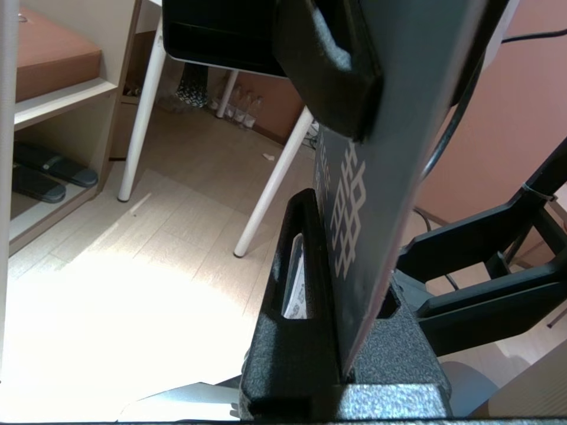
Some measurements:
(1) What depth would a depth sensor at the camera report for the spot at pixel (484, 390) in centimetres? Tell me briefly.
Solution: The depth is 136.2 centimeters.
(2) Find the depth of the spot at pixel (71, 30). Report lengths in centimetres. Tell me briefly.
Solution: Somewhere near 106.8 centimeters.
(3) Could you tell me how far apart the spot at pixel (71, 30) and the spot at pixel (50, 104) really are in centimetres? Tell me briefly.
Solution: Around 29.1 centimeters, point to point.
